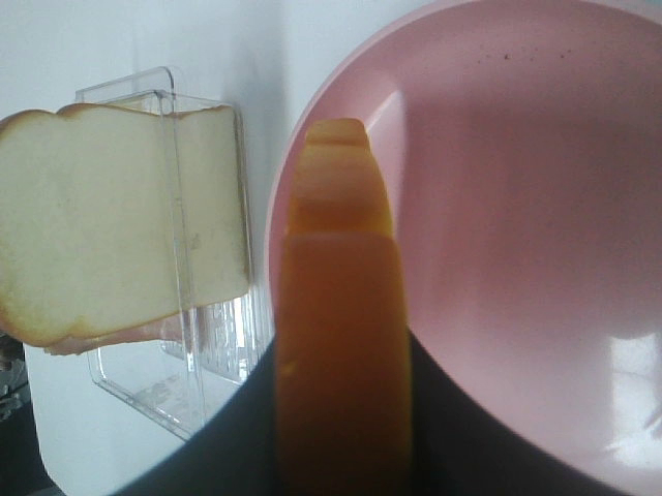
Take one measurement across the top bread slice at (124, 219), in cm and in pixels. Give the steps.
Actual span ≈ 9.7 cm
Edge pixels: (124, 110), (124, 328)
Apparent span = 328 - 110 = 218 px
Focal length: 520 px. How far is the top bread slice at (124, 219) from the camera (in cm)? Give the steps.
Distance = focal length * actual span / apparent span = 520 * 9.7 / 218 = 23.1 cm
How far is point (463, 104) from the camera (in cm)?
18.7
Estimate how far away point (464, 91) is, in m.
0.18
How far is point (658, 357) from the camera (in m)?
0.16
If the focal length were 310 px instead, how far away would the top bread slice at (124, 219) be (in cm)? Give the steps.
Distance = focal length * actual span / apparent span = 310 * 9.7 / 218 = 13.8 cm
